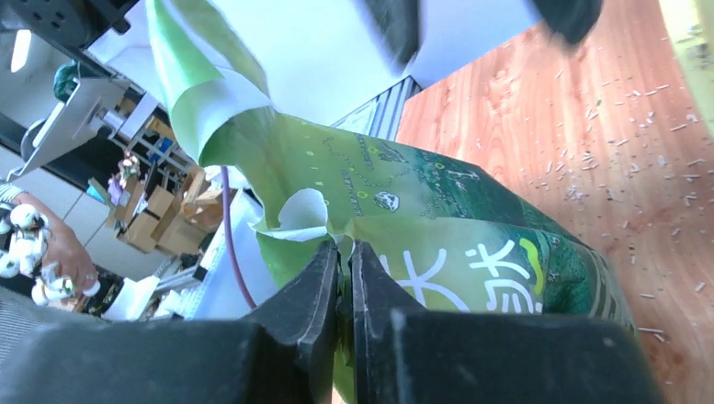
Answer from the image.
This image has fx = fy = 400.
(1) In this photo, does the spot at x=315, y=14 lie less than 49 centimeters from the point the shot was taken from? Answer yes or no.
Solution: no
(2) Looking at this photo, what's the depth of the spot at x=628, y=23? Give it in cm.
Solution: around 38.5 centimeters
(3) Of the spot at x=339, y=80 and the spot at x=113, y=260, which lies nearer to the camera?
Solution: the spot at x=339, y=80
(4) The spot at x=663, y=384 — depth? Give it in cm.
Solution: around 21.5 centimeters
